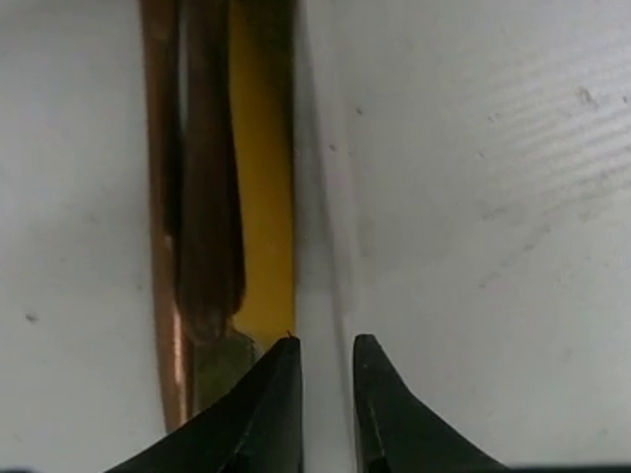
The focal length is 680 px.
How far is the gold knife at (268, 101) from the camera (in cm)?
13.6
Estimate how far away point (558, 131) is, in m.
0.140
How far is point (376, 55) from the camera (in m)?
0.133
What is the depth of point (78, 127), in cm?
14.6
